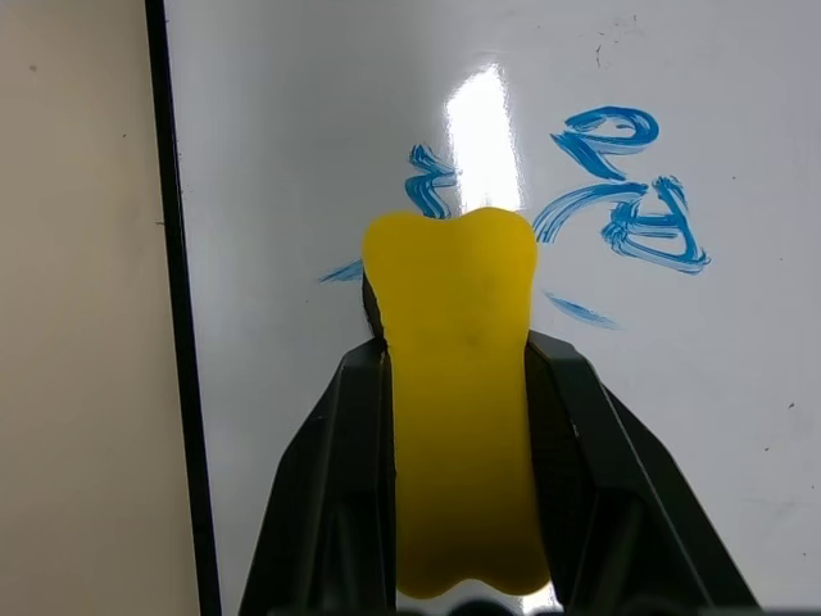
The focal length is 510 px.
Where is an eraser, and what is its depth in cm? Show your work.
Pixel: (456, 386)
Endpoints: (448, 220), (462, 580)
Apparent size = sqrt((462 - 448)^2 + (580 - 220)^2) = 360 px
Actual size ≈ 5.9 cm
Depth = focal length * actual size / apparent size = 510 * 5.9 / 360 = 8.4 cm
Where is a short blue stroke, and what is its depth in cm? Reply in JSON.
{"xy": [580, 309], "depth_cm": 11.4}
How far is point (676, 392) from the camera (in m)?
0.112
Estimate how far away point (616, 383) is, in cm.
11.2
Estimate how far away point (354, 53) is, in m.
0.119
